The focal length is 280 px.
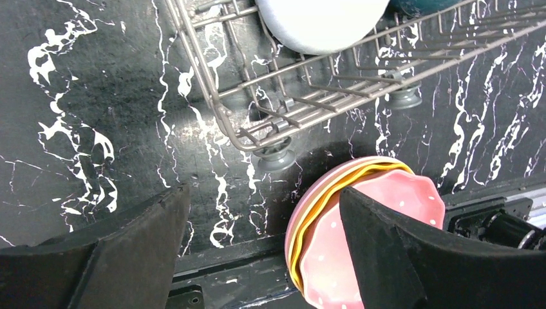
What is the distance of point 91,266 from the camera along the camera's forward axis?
6.8 centimetres

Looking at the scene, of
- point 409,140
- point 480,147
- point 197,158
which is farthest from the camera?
point 480,147

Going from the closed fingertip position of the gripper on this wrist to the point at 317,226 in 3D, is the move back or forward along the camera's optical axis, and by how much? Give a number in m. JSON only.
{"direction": "forward", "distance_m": 0.126}

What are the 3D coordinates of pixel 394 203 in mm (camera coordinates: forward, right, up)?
(322, 147, -53)

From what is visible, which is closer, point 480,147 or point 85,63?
point 85,63

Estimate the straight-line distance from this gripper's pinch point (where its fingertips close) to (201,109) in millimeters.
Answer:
142

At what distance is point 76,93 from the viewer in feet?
0.733

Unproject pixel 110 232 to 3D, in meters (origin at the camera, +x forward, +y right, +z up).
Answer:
(0.082, -0.047, -0.022)

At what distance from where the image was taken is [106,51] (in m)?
0.221

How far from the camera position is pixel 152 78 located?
0.784ft

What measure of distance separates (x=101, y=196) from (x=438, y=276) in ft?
0.898

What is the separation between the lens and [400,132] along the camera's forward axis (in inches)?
14.03

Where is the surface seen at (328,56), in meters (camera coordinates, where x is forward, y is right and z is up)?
(0.288, 0.063, 0.104)

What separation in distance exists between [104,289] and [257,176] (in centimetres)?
23.6

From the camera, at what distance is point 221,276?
13.35 inches

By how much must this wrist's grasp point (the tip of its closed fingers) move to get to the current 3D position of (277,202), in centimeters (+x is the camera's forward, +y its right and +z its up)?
(17.7, 1.4, -3.5)

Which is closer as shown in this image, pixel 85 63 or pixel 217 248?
pixel 85 63

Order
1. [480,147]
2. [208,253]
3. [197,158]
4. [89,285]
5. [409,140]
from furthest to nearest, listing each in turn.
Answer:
1. [480,147]
2. [409,140]
3. [208,253]
4. [197,158]
5. [89,285]

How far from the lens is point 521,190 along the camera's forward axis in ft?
1.656

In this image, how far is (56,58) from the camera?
0.695ft

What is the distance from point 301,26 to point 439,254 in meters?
0.194

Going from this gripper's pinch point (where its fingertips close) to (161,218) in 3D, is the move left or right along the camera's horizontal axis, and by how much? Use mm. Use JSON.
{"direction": "left", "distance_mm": 40}

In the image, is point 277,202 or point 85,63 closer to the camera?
point 85,63

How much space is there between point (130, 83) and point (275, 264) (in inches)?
10.64

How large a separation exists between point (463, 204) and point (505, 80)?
199 mm

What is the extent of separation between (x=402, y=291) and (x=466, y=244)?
23 millimetres

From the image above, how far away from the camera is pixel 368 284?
109 millimetres
